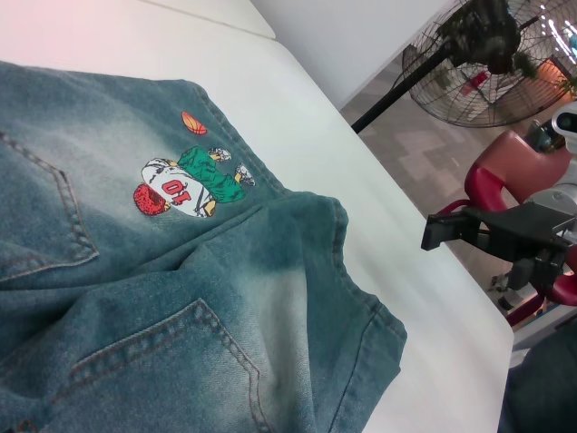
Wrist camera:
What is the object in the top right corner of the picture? A black fan
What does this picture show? A blue denim garment with a cartoon basketball player on it lies on a white table, with a robot gripper at the right and a fan in the background.
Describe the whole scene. A faded blue denim garment with stitched pockets and a colourful basketball design is spread on a white table. A dark gripper reaches in from the right side. Beyond the table there is a fan and something red on a grey floor.
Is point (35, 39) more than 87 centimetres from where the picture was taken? No.
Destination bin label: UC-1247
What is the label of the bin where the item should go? UC-1247
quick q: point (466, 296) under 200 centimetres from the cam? Yes.
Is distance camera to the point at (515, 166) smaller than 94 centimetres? No.
